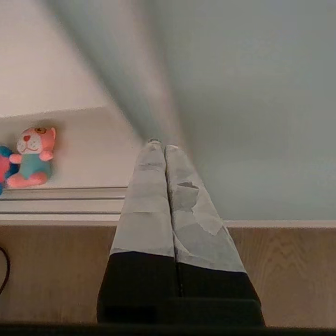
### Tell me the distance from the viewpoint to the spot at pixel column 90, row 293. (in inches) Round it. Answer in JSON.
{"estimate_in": 34}

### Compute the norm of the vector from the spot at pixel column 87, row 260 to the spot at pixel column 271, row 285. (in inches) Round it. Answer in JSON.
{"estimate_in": 20}

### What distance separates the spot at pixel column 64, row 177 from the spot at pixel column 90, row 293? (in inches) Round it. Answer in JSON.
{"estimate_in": 14}

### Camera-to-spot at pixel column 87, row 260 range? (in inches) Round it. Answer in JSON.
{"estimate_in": 35}

